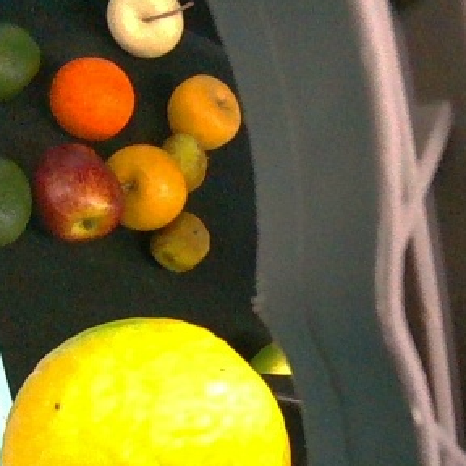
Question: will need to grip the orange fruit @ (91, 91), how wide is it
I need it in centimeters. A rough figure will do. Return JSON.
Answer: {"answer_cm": 8}

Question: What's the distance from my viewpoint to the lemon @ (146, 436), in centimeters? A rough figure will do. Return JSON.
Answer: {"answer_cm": 11}

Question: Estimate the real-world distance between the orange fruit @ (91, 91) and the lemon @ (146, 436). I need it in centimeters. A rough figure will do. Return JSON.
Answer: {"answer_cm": 57}

